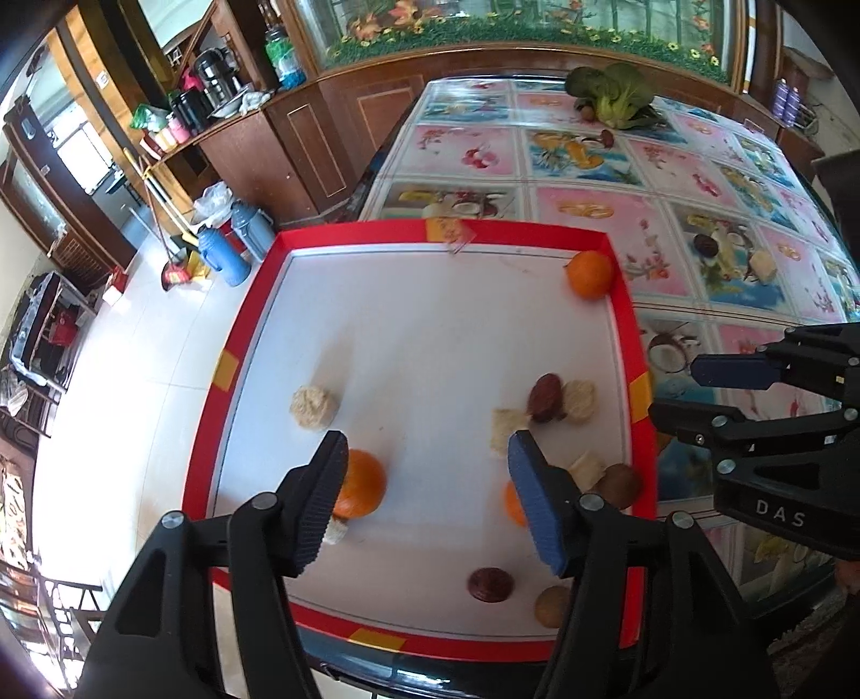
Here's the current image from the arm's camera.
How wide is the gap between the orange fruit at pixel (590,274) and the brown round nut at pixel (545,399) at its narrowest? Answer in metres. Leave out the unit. 0.06
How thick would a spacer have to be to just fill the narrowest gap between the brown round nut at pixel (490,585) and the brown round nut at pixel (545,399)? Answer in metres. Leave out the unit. 0.08
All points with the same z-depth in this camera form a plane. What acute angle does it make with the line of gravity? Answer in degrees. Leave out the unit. 60
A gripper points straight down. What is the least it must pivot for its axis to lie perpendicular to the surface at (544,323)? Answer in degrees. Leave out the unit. 0
